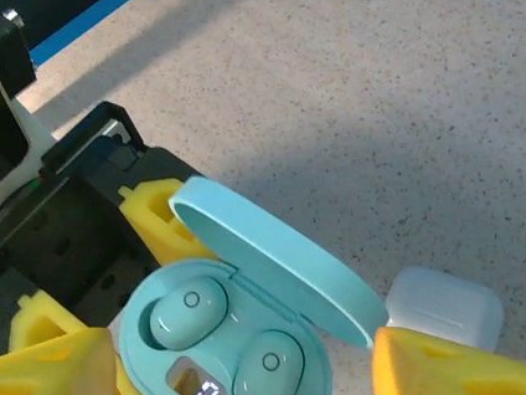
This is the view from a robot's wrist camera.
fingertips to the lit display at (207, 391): 0.008 m to the left, then 0.029 m down, then 0.015 m forward
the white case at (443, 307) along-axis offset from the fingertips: 0.135 m
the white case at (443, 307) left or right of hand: right
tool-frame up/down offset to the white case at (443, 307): 0.109 m down
